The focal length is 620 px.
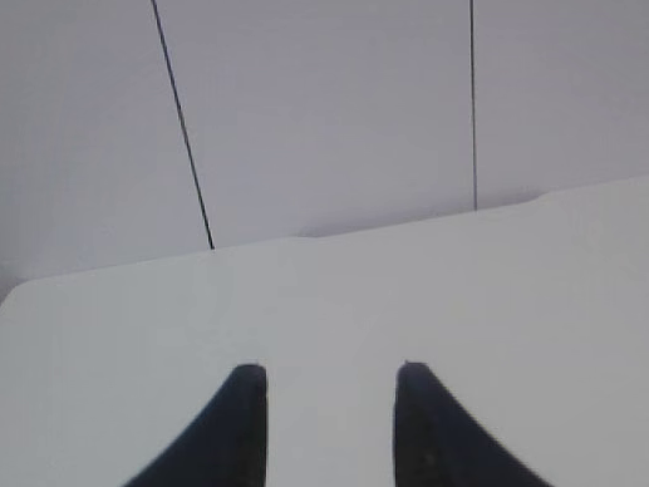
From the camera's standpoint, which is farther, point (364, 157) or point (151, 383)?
point (364, 157)

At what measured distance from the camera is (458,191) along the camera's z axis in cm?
92.4

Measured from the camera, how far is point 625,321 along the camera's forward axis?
0.620 meters

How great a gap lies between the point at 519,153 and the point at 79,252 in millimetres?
654

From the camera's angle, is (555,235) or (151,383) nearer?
(151,383)

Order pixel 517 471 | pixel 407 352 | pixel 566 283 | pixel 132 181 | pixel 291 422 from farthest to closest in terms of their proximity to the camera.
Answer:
pixel 132 181
pixel 566 283
pixel 407 352
pixel 291 422
pixel 517 471

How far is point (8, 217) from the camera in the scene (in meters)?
0.855

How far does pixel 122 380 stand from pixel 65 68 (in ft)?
1.336

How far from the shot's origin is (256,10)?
0.779 meters

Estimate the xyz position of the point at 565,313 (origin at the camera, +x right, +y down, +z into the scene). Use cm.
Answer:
(25.0, 7.2, 64.7)

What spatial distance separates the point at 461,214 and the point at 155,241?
455 millimetres

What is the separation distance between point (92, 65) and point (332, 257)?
15.51 inches

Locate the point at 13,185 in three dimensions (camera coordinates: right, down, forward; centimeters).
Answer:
(-42.0, -7.9, 83.6)

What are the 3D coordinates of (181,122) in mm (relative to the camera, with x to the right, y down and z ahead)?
(-192, -163, 830)

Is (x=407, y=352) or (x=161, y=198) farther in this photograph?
(x=161, y=198)

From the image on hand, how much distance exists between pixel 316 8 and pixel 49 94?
0.359m

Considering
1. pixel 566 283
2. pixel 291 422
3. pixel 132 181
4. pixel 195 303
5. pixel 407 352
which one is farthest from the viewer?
pixel 132 181

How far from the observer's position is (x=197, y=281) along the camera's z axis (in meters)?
0.826

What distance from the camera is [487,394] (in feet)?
1.795

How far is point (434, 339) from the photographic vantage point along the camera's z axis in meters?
0.632

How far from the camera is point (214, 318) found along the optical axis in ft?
2.397

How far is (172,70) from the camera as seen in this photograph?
0.799m

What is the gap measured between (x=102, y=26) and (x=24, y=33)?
9.3 cm
